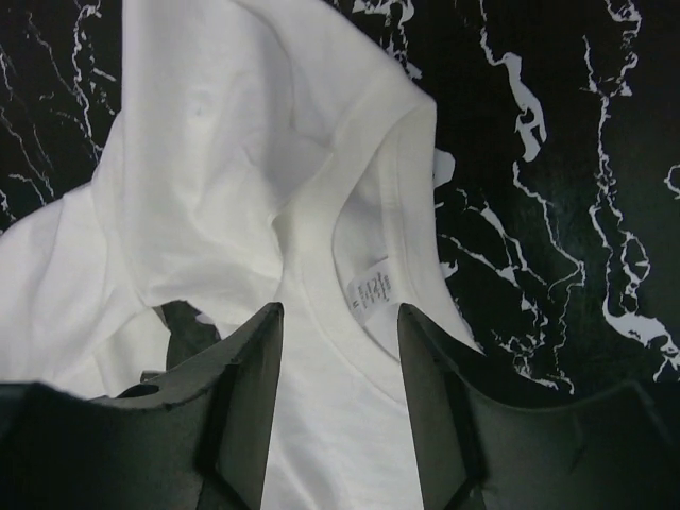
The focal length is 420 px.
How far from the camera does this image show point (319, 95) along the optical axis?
8.99 inches

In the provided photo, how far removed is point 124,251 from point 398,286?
0.169 m

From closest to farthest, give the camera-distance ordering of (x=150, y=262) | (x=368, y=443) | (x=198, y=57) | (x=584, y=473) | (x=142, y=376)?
(x=584, y=473) < (x=198, y=57) < (x=150, y=262) < (x=368, y=443) < (x=142, y=376)

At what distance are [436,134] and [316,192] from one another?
2.95 inches

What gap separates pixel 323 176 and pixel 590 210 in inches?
5.56

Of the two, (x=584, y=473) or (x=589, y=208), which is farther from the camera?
(x=589, y=208)

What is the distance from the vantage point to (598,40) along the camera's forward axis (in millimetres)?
186

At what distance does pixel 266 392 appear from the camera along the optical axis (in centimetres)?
11.9

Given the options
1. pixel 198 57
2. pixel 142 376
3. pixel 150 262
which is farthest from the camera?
pixel 142 376

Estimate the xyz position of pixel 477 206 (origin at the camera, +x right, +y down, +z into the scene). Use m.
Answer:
(0.071, -0.028, 0.221)

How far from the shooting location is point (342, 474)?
29.8 cm

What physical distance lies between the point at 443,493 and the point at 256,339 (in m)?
0.057

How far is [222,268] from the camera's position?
0.860ft

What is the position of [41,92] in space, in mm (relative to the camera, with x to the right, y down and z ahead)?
(-205, -113, 280)

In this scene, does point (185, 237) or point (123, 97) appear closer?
point (123, 97)

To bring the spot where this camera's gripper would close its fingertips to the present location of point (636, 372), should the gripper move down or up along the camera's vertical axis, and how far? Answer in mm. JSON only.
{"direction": "down", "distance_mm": 41}

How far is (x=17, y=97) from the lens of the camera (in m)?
0.286

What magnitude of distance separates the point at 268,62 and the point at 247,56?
1.2 centimetres

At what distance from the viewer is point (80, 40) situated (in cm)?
26.0

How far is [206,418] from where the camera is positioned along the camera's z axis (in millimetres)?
69

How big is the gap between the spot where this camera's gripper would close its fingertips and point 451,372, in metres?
0.067

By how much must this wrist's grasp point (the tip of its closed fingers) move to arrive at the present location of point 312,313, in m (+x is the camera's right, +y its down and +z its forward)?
(-0.018, 0.016, 0.118)

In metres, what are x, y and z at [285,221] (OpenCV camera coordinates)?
(-0.036, -0.023, 0.252)

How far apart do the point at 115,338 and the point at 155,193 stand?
14.5 cm

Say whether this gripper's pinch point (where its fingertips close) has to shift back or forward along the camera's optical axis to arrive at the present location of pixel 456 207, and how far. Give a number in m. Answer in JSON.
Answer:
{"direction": "forward", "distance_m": 0.075}

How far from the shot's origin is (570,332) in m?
0.226

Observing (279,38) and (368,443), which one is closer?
(279,38)
